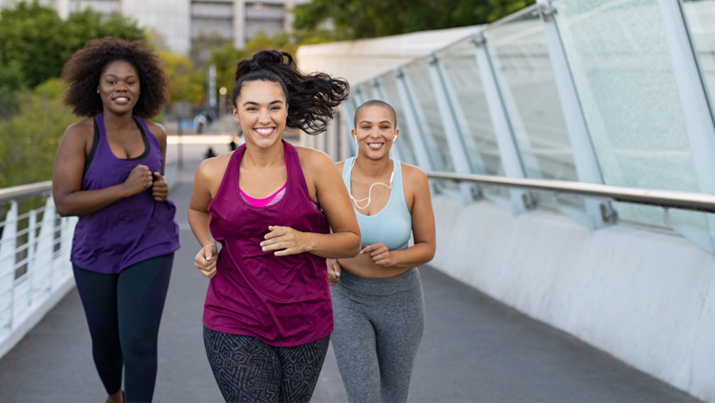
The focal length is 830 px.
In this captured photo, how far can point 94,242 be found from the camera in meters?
4.34

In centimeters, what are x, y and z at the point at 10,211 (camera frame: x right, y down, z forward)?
(-287, 9, 687)

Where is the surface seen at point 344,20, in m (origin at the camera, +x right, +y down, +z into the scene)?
(-0.57, -7.87, 36.09)

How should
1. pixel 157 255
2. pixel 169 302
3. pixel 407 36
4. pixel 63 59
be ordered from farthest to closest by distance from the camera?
pixel 63 59, pixel 407 36, pixel 169 302, pixel 157 255

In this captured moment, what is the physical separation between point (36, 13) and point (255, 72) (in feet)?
211

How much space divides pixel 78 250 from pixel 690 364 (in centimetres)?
360

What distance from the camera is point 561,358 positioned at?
5953mm

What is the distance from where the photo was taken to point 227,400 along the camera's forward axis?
3166 mm

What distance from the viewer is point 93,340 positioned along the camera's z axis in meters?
4.51

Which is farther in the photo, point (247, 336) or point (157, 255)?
point (157, 255)

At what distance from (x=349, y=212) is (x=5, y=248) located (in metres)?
4.43

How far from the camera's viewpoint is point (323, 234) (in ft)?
10.4

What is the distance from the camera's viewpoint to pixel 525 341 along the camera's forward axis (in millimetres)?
6520

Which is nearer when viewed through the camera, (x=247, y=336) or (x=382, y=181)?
(x=247, y=336)

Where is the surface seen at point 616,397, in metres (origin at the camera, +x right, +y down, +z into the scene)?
(1.57, 1.18, 5.02)

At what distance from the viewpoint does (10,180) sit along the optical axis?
56.1 feet

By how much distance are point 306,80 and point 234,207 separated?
25.4 inches

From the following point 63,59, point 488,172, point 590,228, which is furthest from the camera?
point 63,59

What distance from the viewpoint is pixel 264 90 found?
10.4 ft

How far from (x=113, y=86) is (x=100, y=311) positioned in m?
1.23

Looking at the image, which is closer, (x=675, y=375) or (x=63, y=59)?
(x=675, y=375)

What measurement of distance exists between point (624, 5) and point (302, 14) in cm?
3042

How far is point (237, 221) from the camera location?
3.07 metres
